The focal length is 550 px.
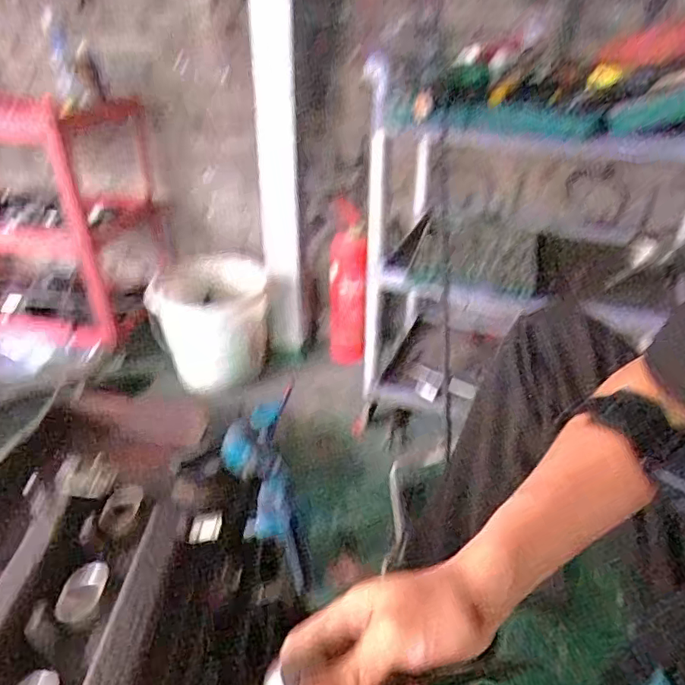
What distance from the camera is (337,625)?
0.977 feet

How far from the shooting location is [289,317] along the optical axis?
1924 millimetres

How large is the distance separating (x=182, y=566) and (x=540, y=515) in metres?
0.295

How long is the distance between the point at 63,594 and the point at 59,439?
47.41 inches

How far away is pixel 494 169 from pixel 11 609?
5.524ft

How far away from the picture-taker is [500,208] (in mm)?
1713

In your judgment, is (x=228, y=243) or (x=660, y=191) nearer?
(x=660, y=191)

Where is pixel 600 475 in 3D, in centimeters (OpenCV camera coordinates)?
(16.6, 8.6, 35.4)

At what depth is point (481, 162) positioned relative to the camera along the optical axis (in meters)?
1.730

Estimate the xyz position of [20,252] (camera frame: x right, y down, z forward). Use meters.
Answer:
(-1.180, -0.330, 2.016)

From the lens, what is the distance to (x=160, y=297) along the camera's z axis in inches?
67.53

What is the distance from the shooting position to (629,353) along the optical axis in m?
1.262

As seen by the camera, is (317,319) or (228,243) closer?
(317,319)

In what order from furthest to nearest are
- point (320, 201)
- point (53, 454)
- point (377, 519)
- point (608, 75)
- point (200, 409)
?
point (320, 201), point (200, 409), point (53, 454), point (377, 519), point (608, 75)

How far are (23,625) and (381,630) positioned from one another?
0.290 meters

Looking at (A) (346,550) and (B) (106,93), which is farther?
(B) (106,93)

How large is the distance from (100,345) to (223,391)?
47.2 centimetres

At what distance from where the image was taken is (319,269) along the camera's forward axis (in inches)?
78.12

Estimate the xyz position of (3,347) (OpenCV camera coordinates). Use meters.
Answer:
(-1.228, 0.018, 1.984)

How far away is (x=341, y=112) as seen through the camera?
1.920 m

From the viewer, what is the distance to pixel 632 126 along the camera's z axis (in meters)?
1.058

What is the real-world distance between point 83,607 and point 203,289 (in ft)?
4.901

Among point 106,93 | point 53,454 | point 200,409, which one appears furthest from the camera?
point 106,93
